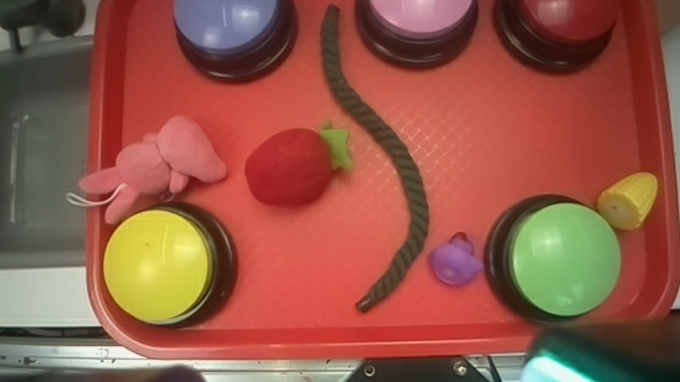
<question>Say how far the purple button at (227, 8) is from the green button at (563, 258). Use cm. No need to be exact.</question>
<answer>27 centimeters</answer>
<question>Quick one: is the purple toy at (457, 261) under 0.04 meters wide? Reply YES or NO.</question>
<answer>YES</answer>
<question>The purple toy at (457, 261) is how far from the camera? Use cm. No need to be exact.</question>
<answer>26 centimeters</answer>
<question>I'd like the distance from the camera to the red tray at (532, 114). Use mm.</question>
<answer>294 millimeters</answer>
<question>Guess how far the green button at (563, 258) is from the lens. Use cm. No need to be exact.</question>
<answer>26 centimeters</answer>
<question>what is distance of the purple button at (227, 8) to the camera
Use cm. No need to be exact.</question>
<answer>26 centimeters</answer>
